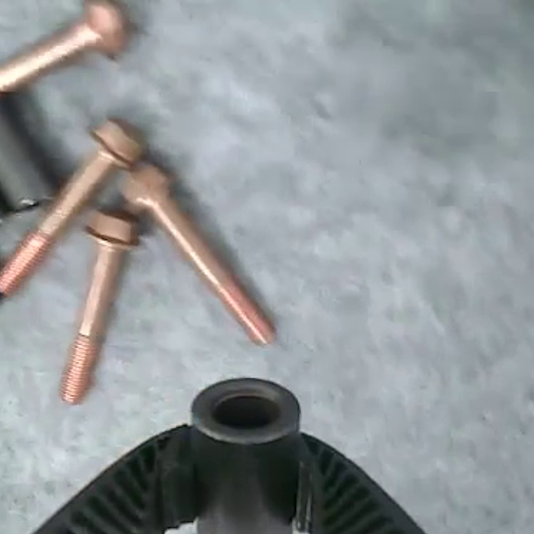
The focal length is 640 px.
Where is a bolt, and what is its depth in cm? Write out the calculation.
Location: (119, 151)
Edges: (2, 268), (131, 128)
Span in pixels = √((131 - 2)² + (268 - 128)²) = 190 px
Actual span ≈ 6.8 cm
Distance = focal length · actual span / span in pixels = 640 · 6.8 / 190 = 22.9 cm
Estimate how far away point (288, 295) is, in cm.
23.6
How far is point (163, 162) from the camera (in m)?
0.223
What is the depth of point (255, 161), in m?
0.222
